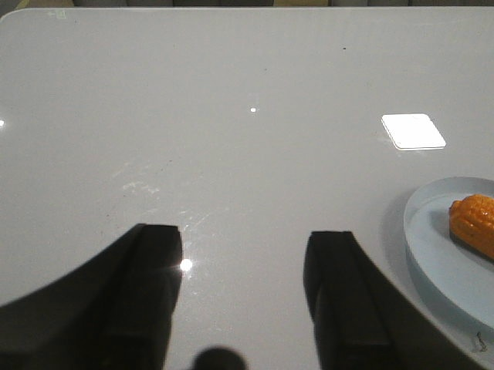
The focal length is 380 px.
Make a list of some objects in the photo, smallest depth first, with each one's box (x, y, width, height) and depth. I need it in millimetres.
1. light blue plate: [404, 177, 90, 151]; 357 mm
2. orange corn toy: [449, 194, 45, 65]; 363 mm
3. white square: [382, 113, 64, 37]; 517 mm

